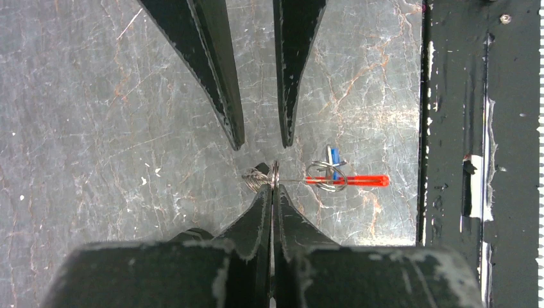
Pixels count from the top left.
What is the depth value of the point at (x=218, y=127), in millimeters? Looks like 363 mm.
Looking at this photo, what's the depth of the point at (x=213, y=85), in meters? Looks like 0.10 m.
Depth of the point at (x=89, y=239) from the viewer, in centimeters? Approximately 39 cm.
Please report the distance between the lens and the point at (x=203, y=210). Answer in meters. Looks like 0.36 m.
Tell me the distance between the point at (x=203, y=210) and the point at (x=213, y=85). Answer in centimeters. 29 cm or so.
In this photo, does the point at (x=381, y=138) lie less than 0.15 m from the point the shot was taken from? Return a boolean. False
